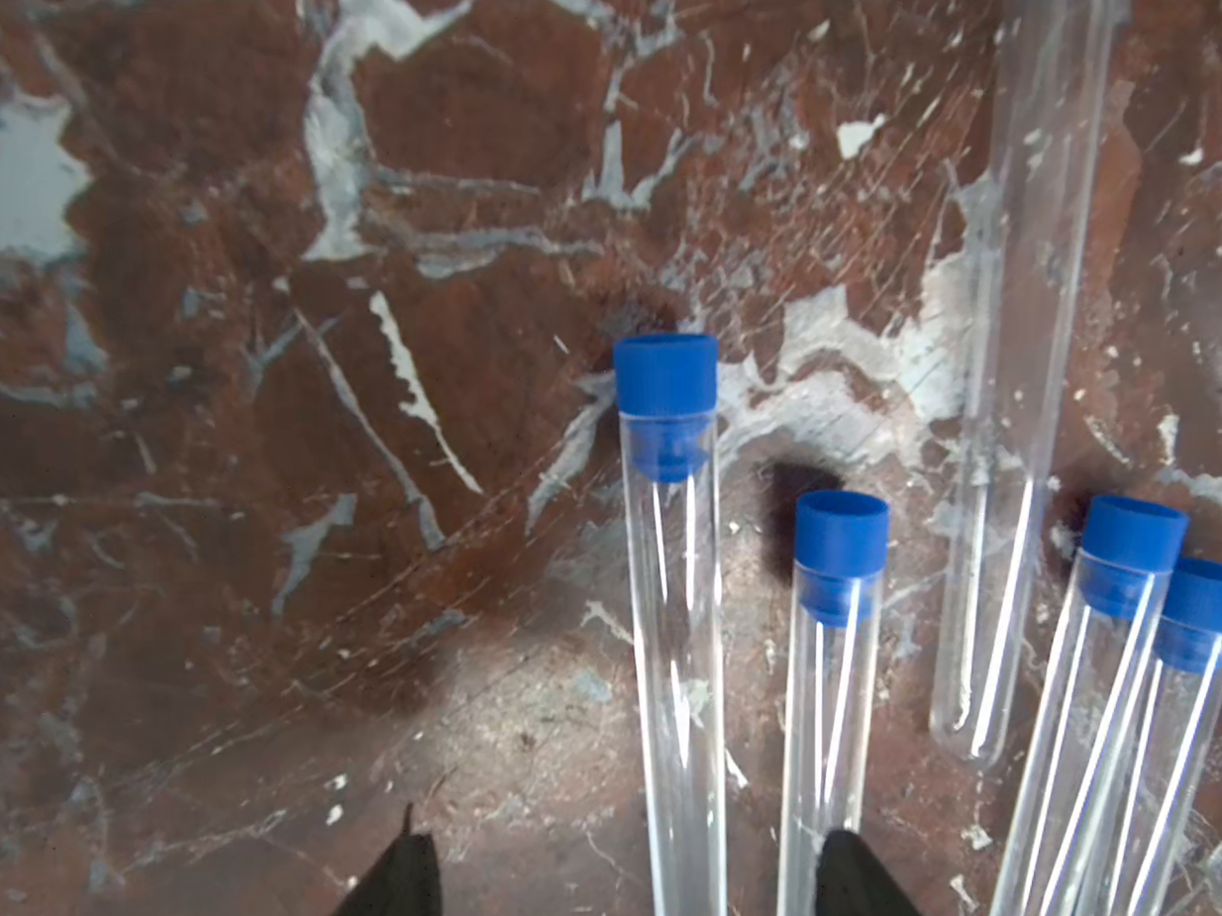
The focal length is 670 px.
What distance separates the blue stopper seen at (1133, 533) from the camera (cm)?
12.5 centimeters from the camera.
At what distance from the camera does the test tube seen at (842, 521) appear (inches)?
The depth is 4.3 inches.
